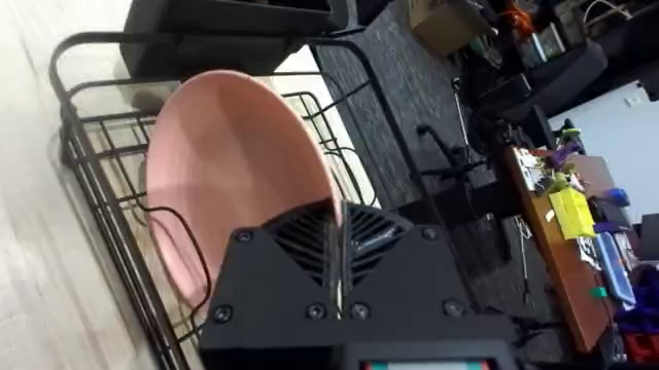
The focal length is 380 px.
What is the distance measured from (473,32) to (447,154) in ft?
3.008

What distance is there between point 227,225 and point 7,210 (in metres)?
0.138

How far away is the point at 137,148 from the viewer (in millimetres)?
307

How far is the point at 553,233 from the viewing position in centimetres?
115.1

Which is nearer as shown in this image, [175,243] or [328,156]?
[175,243]

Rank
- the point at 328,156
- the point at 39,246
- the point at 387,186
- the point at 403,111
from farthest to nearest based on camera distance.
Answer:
the point at 403,111
the point at 387,186
the point at 328,156
the point at 39,246

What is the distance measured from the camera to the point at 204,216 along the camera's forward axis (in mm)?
260

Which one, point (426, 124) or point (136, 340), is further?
point (426, 124)

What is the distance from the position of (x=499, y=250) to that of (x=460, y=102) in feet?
3.462

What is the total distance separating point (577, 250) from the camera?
4.094 ft

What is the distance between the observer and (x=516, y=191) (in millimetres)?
1190

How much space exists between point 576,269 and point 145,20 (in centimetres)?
133.5

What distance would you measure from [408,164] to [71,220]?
0.309 meters

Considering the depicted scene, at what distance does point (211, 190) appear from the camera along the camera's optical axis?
25.5 centimetres

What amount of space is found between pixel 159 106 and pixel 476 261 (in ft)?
6.868

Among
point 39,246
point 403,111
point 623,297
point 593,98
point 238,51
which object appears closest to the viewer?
point 39,246

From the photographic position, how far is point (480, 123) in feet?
6.150

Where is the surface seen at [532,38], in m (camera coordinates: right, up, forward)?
(1.379, 0.983, 2.609)

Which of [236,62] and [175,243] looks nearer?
[175,243]

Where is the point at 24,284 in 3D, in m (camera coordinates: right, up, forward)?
(-0.193, -0.065, 0.234)

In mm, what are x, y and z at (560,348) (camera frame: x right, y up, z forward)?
(1499, -1125, 2487)

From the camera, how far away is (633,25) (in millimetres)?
2321

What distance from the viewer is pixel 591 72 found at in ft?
5.266
